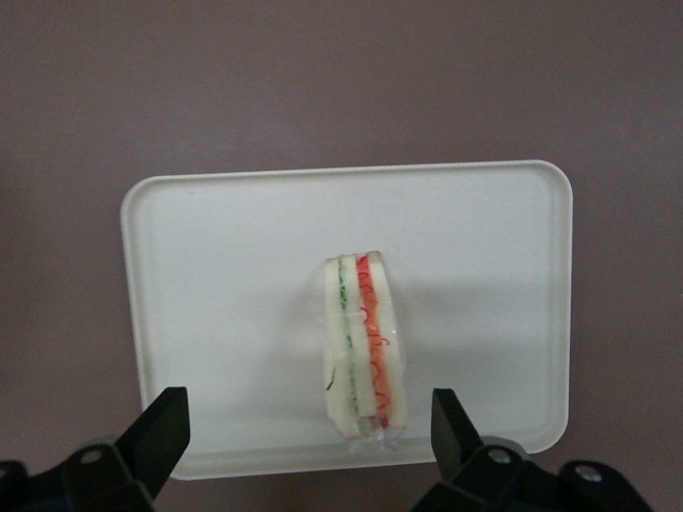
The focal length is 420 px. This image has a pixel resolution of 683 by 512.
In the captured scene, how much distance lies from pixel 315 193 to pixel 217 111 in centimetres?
10.5

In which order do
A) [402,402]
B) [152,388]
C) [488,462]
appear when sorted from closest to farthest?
[488,462] → [402,402] → [152,388]

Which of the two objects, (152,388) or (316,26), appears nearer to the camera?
(316,26)

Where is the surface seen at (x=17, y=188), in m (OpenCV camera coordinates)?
(-0.270, -0.061, 0.340)

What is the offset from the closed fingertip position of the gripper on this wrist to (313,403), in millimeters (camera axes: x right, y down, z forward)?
(-16, 76, 209)

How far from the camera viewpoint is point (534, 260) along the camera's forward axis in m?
0.367

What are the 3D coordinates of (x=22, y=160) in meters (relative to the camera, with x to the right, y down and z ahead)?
(-0.264, -0.083, 0.338)

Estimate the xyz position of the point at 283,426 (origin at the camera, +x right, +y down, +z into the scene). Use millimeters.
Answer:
(-55, 149, 374)

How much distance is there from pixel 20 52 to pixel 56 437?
325 millimetres

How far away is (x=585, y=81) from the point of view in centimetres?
35.3

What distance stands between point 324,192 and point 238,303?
0.121 meters

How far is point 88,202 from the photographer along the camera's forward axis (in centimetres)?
34.4

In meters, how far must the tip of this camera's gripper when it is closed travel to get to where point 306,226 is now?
0.208

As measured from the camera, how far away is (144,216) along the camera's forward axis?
1.129 ft

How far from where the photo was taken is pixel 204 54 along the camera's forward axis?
1.101ft

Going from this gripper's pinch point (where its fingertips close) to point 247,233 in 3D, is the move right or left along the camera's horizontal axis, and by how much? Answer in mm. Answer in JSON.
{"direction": "left", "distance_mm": 71}

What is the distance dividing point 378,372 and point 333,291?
76 millimetres

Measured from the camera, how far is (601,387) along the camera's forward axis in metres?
0.385

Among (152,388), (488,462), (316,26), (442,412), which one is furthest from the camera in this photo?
(152,388)

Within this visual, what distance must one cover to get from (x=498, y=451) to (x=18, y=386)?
1.363 ft

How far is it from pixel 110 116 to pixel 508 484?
1.231 ft

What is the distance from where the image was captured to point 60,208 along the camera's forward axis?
1.127 ft

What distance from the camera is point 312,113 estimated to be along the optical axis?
345 millimetres

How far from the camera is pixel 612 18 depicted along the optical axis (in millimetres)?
348

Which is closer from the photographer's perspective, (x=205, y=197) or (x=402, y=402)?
(x=402, y=402)

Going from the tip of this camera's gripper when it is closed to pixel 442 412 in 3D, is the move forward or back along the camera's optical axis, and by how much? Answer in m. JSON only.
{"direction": "back", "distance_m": 0.034}

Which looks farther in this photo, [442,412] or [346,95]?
[346,95]
